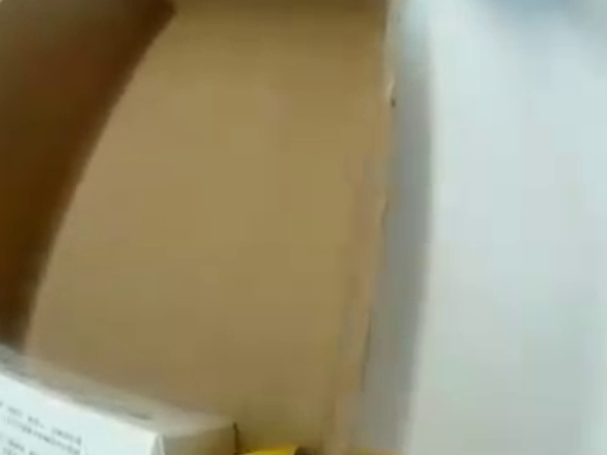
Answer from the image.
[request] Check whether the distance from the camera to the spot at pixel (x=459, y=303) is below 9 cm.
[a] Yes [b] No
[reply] [b]
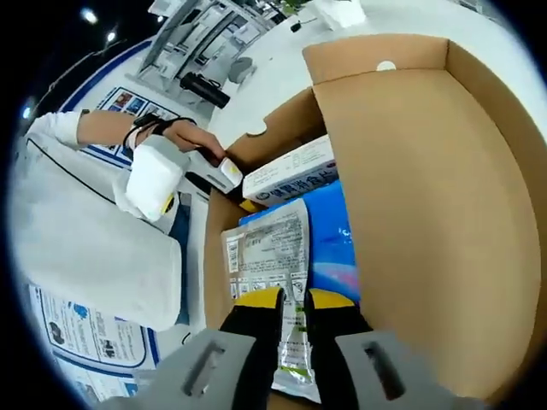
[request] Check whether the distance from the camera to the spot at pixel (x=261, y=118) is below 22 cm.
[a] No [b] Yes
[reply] [a]
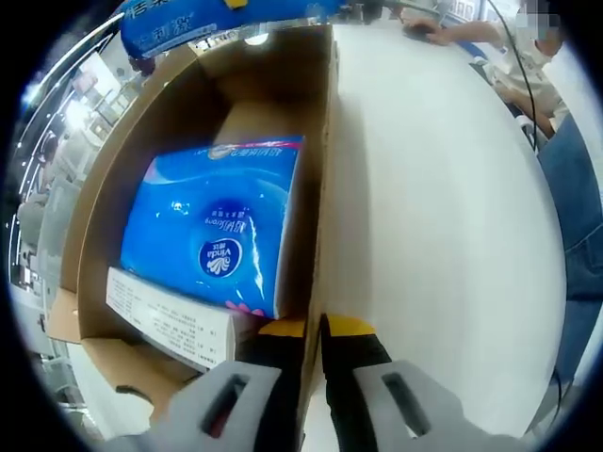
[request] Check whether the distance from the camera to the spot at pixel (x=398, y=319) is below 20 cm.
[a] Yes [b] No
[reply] [a]
